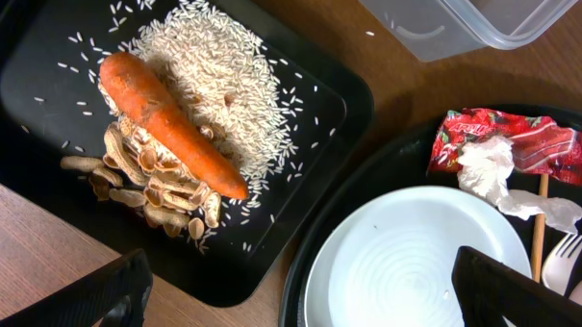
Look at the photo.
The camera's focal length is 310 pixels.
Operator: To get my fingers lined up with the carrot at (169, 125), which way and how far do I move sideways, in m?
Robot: 0.089 metres to the left
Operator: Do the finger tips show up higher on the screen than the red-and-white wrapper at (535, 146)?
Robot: no
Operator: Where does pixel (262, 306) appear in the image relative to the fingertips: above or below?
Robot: below
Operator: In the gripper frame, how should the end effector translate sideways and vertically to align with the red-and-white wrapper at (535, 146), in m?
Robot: 0.191 metres to the right, 0.034 metres down
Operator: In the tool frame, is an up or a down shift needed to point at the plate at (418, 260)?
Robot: down
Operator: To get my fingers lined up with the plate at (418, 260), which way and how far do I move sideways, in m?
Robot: 0.098 metres to the right
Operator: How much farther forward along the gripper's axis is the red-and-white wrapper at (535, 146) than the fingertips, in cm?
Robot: 16.2 centimetres
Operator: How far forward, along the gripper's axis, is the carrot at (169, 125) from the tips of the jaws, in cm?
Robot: 12.4 centimetres
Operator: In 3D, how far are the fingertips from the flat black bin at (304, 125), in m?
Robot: 0.162 metres
